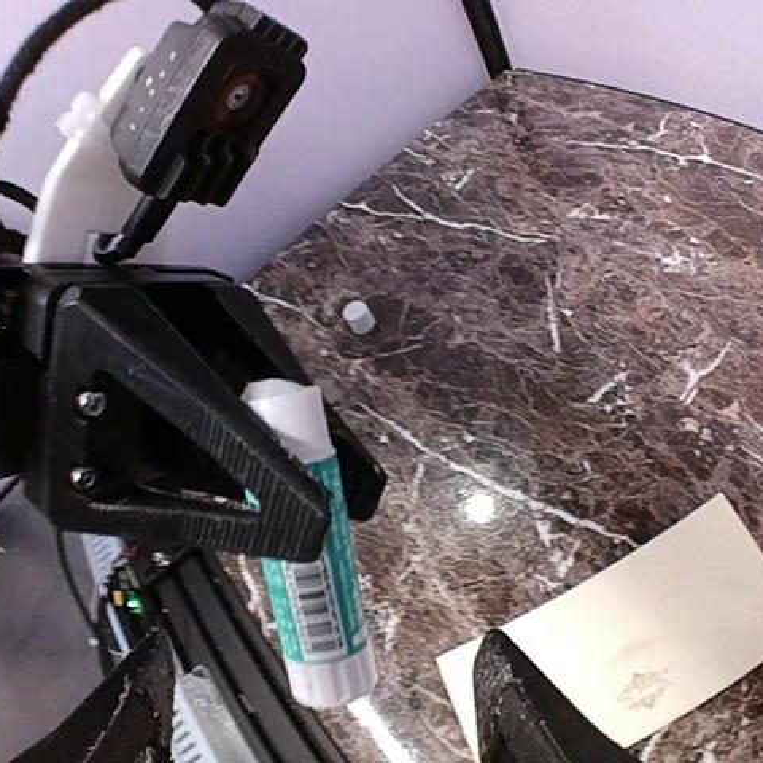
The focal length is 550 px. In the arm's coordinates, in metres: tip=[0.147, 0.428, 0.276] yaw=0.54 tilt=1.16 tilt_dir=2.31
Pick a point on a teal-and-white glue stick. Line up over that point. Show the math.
Teal-and-white glue stick: pixel (313, 595)
Where the gripper would land: (505, 707)
Error right in the picture ≈ -0.010 m
Error up in the picture ≈ 0.018 m
Picture right, in the arm's axes = (cos(yaw), sin(yaw)) = (cos(0.54), sin(0.54)) = (0.858, 0.514)
Picture up, in the arm's axes = (-sin(yaw), cos(yaw)) = (-0.514, 0.858)
Move = error right · picture right + error up · picture up = -0.010 · (0.858, 0.514) + 0.018 · (-0.514, 0.858) = (-0.018, 0.010) m
Target = tip + move = (0.147, 0.428) + (-0.018, 0.010) = (0.129, 0.438) m
Distance to move = √((-0.018)² + 0.010²) = 0.021 m
Lined up before the move (within 0.02 m)? 0.021 ≥ 0.02, so no
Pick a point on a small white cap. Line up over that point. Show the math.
Small white cap: pixel (356, 313)
Where the gripper would land: (505, 707)
Error right in the picture ≈ -0.078 m
Error up in the picture ≈ 0.346 m
Picture right, in the arm's axes = (cos(yaw), sin(yaw)) = (cos(0.54), sin(0.54)) = (0.858, 0.514)
Picture up, in the arm's axes = (-sin(yaw), cos(yaw)) = (-0.514, 0.858)
Move = error right · picture right + error up · picture up = -0.078 · (0.858, 0.514) + 0.346 · (-0.514, 0.858) = (-0.245, 0.257) m
Target = tip + move = (0.147, 0.428) + (-0.245, 0.257) = (-0.098, 0.685) m
Distance to move = √((-0.245)² + 0.257²) = 0.355 m
Lined up before the move (within 0.02 m)? 0.355 ≥ 0.02, so no
